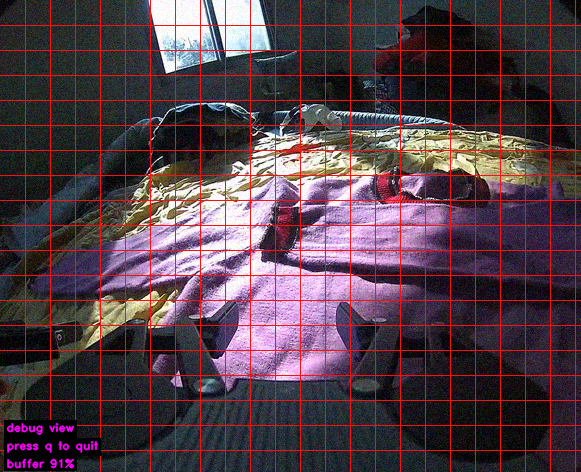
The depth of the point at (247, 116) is 30 inches.
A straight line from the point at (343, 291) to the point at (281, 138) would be 22 inches long.
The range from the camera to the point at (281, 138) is 26 inches.
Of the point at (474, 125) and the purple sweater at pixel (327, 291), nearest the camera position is the purple sweater at pixel (327, 291).
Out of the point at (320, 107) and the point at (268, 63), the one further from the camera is the point at (268, 63).
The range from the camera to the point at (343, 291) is 8 inches.
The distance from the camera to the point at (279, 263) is 10 inches.
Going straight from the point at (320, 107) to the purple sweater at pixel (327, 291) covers 27 inches.
